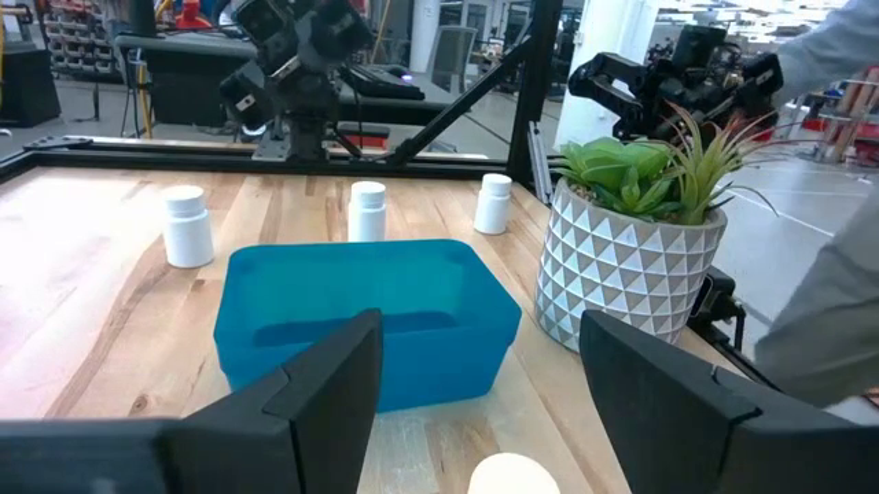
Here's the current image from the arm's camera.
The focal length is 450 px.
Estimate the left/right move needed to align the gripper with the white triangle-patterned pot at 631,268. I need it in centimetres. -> 14.8 cm right
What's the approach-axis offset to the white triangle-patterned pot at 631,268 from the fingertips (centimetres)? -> ~25.4 cm
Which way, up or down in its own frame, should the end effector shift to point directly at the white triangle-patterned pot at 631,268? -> down
